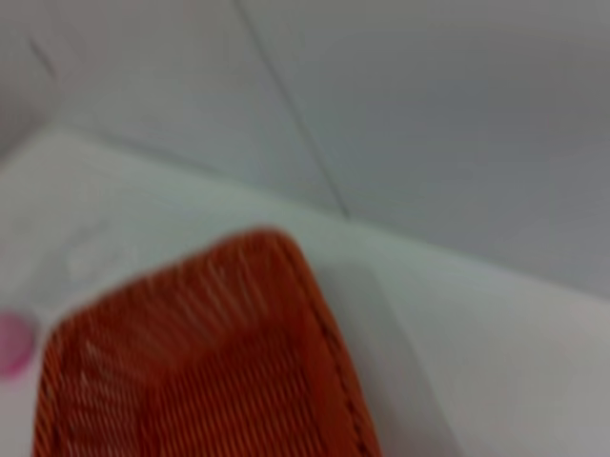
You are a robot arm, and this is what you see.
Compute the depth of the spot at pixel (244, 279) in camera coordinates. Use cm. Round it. That's 48 centimeters.
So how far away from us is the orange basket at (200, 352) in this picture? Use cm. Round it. I'd estimate 51 centimeters.
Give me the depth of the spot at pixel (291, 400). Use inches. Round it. Looks like 18 inches.
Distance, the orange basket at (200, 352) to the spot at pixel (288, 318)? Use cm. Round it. ~9 centimeters
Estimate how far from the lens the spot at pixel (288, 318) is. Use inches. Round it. Depth: 19 inches.
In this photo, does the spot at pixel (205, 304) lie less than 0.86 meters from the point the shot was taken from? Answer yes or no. yes
